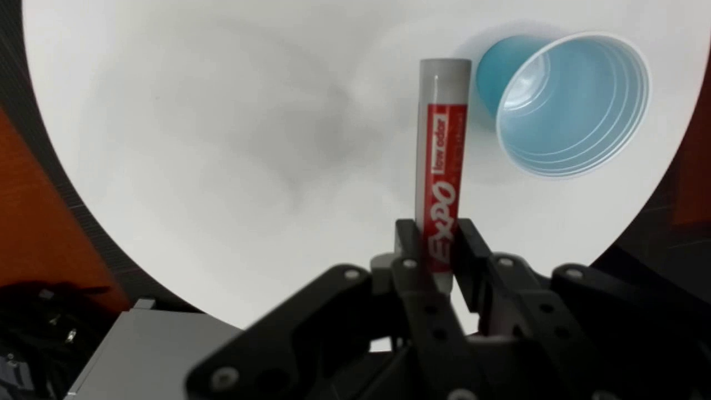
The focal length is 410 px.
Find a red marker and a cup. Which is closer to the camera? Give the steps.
Red marker: at (442, 139), depth ≈ 14.4 cm
Cup: at (578, 105), depth ≈ 32.0 cm
Compare the depths: 14.4 < 32.0
Closer to the camera: red marker
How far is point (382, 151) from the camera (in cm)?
40.3
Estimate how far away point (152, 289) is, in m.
1.41
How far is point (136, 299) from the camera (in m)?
1.44
